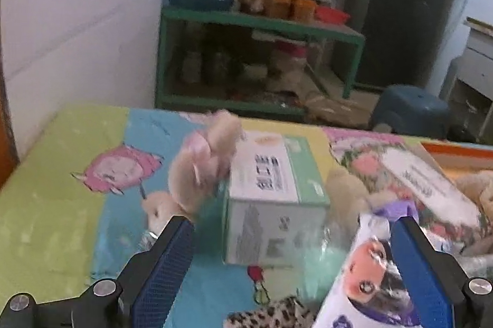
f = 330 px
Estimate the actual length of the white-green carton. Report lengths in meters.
0.104 meters

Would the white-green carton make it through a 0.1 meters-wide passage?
Yes

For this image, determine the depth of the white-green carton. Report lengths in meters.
0.198 meters

